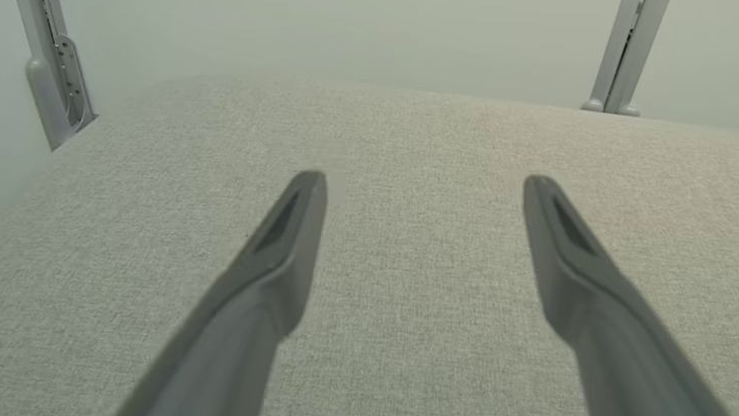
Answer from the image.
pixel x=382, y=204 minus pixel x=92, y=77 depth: -0.612 m
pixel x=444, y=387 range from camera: 0.251 m
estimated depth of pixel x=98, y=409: 0.243 m
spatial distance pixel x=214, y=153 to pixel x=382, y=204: 0.147 m
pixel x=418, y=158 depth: 0.401 m
